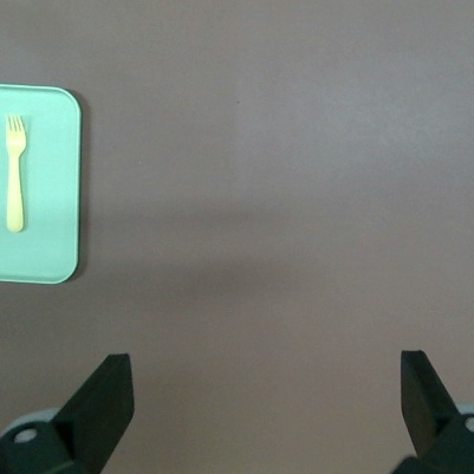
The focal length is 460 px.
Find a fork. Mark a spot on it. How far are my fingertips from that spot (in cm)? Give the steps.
Where the fingertips would meet: pixel (267, 358), depth ≈ 16.4 cm
Fork: pixel (17, 171), depth ≈ 61.6 cm
Forward = object depth - fingertip depth = 61.6 - 16.4 = 45.2 cm
Right of the fingertips ≈ -36.9 cm
Down from the fingertips ≈ -8.7 cm
Distance = sqrt(forward^2 + right^2 + down^2) = sqrt(45.2^2 + (-36.9)^2 + (-8.7)^2) = 59.0 cm
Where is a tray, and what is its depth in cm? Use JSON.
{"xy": [47, 203], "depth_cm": 62.0}
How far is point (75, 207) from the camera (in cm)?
62.0
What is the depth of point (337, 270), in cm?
62.8
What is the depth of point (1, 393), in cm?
64.4
